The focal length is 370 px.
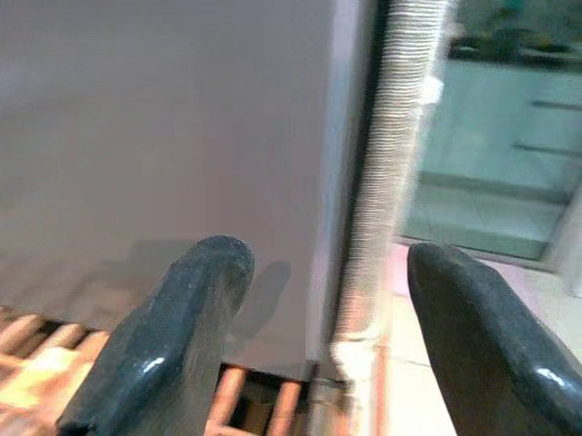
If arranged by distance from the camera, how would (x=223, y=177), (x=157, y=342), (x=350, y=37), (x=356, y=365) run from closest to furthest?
(x=157, y=342), (x=350, y=37), (x=223, y=177), (x=356, y=365)

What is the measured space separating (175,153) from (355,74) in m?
0.108

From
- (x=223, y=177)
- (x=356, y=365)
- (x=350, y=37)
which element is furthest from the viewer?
(x=356, y=365)

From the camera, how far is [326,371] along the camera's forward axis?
283 mm

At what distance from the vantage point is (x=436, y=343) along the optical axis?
0.272 feet

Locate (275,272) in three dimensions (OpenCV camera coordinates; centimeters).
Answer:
(-1.3, 3.5, 23.9)

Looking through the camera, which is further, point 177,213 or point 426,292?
point 177,213

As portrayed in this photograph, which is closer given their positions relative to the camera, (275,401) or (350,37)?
(350,37)

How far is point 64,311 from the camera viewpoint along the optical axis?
332 mm

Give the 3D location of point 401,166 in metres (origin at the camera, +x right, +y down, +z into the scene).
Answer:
(0.055, -0.027, 0.189)

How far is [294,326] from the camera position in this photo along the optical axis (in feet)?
0.863

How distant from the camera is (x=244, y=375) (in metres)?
0.323

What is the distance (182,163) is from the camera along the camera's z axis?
210 mm

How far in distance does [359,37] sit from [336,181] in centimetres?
6.8

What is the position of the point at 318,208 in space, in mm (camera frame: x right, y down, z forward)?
(13, -6, 204)

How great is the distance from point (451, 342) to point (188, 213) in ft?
0.607

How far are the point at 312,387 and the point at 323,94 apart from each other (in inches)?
9.24

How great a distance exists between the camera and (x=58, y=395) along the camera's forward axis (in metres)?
0.306

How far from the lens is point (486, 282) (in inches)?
2.78

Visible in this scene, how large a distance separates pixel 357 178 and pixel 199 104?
0.090 meters

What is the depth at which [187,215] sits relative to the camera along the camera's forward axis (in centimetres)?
23.1

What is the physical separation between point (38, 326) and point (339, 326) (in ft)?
0.993

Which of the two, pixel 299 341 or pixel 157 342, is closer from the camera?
pixel 157 342
